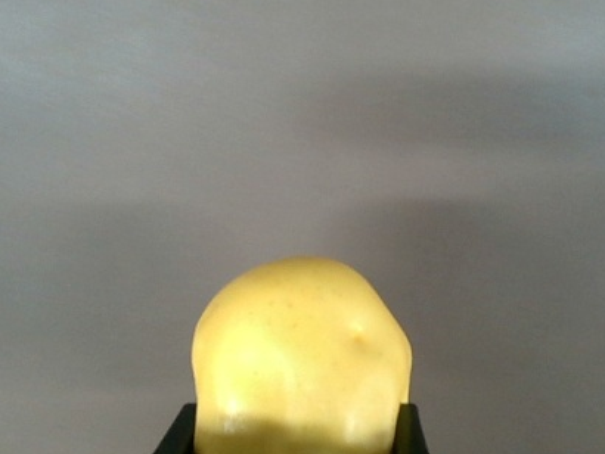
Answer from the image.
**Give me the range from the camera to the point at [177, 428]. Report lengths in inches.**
5.7 in

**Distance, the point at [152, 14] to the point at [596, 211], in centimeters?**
21.7 cm

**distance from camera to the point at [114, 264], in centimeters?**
27.3 cm

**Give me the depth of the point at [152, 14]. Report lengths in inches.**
9.7 in

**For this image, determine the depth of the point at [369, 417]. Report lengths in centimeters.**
13.3 cm

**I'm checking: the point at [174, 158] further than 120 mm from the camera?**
Yes

